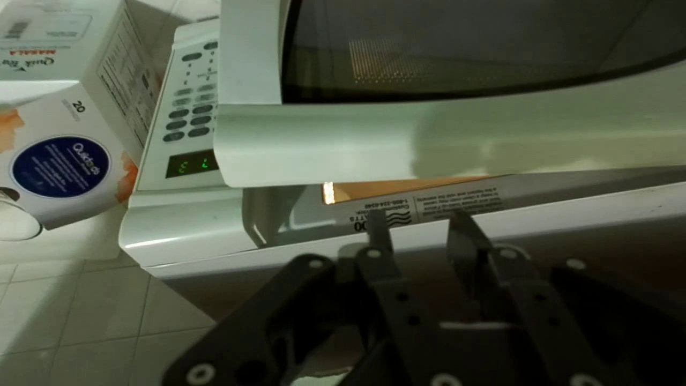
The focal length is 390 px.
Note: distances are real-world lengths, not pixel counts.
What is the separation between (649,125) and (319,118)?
6.40 inches

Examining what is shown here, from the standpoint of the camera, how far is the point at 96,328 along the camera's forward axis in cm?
54.6

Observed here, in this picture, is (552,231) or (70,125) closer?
(552,231)

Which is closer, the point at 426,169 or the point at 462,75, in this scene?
the point at 426,169

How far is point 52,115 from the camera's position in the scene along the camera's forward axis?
0.967ft

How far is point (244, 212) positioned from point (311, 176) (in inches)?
2.49

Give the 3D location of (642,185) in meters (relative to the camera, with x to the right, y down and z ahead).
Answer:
(0.181, -0.006, 0.240)

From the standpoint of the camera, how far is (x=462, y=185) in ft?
0.861

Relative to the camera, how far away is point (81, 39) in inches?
12.70

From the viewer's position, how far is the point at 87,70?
0.994 feet

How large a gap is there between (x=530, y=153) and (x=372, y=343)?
14.2 cm

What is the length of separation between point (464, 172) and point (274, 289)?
0.134 meters

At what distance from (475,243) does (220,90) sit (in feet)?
0.451

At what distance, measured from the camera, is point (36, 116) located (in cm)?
28.8

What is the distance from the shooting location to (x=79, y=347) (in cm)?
53.3

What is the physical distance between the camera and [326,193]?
0.889 feet

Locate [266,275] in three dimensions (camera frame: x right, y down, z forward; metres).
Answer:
(-0.056, 0.057, 0.278)

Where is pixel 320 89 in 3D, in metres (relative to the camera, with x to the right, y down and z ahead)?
(-0.014, -0.058, 0.217)

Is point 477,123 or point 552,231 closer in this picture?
point 477,123

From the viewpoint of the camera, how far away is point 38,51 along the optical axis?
1.022 ft

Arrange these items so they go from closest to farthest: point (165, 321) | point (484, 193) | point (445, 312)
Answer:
point (484, 193), point (445, 312), point (165, 321)

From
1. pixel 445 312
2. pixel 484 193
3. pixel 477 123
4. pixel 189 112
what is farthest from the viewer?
pixel 445 312

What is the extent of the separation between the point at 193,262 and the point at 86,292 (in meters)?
0.441
